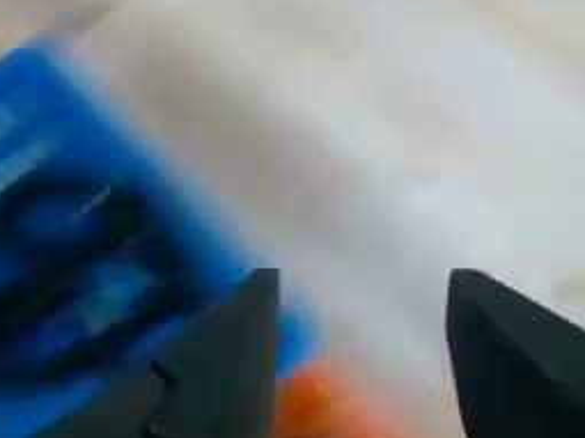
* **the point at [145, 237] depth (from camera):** 292 millimeters
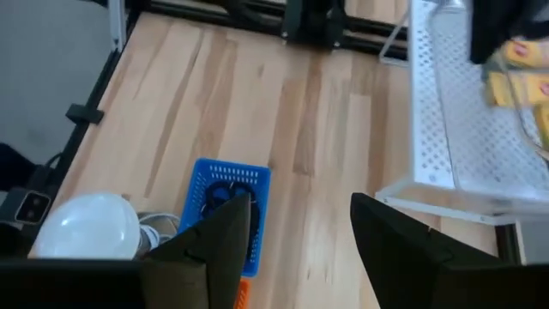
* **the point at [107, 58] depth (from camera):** 542 millimeters
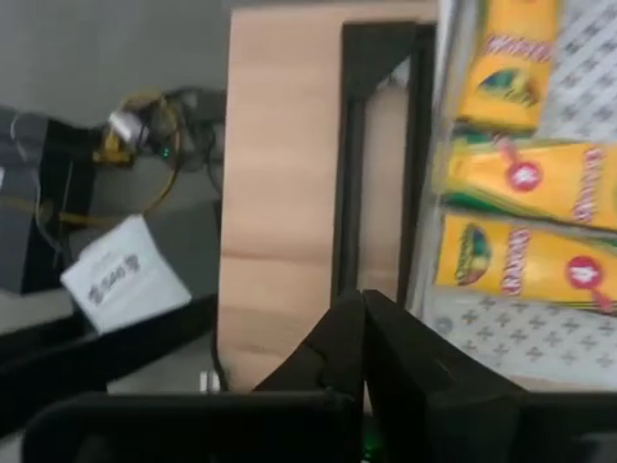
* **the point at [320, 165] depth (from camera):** 369 millimeters
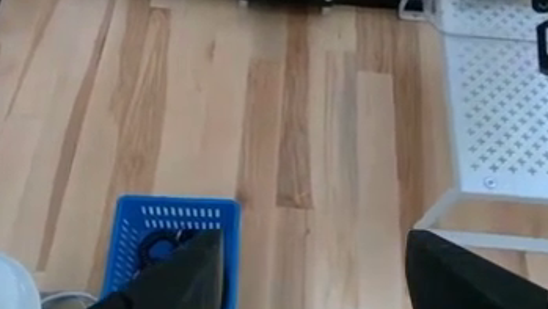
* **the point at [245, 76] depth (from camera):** 614 millimeters
